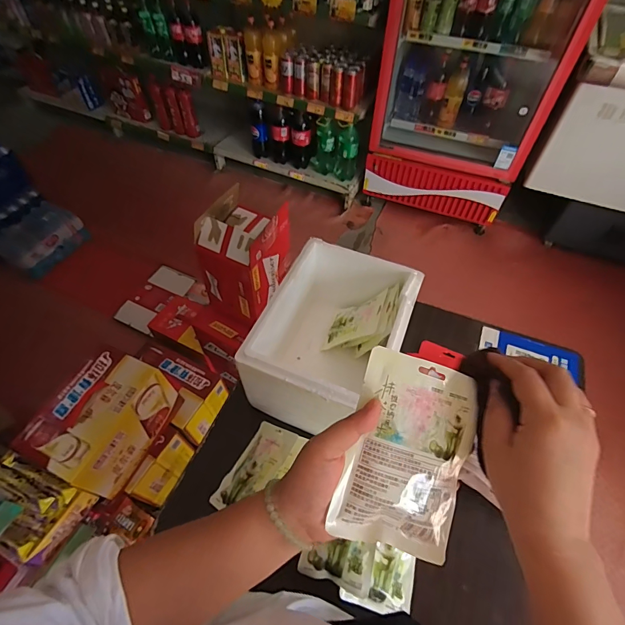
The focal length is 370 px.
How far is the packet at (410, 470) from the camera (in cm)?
28.9
